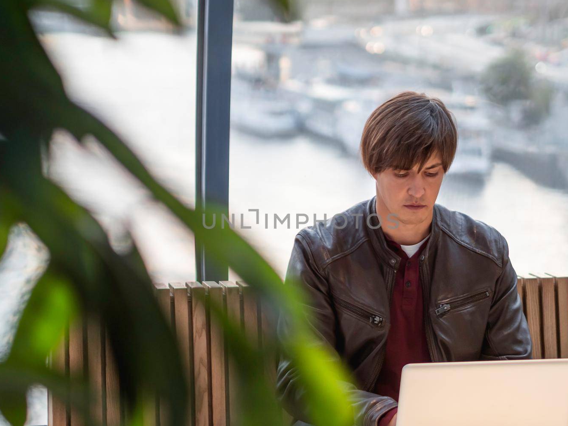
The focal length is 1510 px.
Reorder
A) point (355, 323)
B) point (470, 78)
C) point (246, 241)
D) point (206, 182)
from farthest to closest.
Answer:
point (470, 78)
point (206, 182)
point (355, 323)
point (246, 241)

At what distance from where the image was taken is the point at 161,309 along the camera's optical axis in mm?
379

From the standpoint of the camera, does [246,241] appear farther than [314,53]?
No

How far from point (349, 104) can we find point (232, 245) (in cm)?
645

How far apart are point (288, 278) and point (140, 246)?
53 mm

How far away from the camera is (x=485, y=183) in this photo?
7.30m

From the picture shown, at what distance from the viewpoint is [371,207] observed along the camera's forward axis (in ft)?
16.2

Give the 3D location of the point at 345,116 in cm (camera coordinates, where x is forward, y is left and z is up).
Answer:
(683, -28, 43)

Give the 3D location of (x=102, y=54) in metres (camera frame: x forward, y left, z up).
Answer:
(0.45, 0.05, 0.05)

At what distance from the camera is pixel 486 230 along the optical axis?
5079 millimetres

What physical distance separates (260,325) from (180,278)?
8.24ft

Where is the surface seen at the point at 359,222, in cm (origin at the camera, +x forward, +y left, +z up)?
(486, -24, -3)

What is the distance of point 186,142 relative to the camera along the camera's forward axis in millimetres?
6349

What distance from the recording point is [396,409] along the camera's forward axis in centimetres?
356

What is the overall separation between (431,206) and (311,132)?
6.79ft

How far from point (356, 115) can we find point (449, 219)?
6.12 feet

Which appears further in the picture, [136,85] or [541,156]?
[541,156]

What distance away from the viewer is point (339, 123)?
6835 millimetres

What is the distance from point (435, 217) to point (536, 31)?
7.86 feet

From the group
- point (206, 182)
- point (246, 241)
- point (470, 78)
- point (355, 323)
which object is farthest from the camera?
point (470, 78)

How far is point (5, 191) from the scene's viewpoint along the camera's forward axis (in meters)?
0.36

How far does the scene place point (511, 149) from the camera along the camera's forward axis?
7.29 meters

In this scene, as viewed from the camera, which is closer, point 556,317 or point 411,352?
point 411,352
